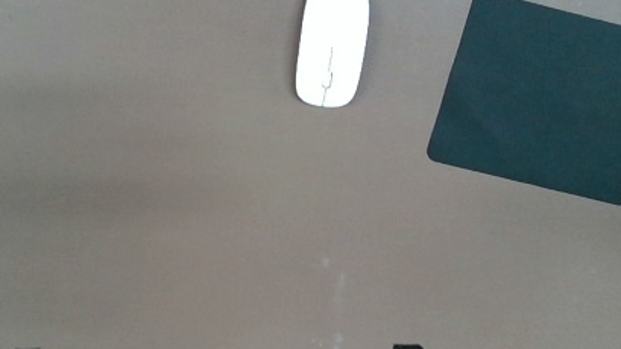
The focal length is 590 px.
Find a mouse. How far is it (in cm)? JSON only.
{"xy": [333, 43], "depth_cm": 52.4}
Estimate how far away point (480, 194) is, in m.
0.570
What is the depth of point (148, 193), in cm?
57.7
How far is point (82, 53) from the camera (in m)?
0.547
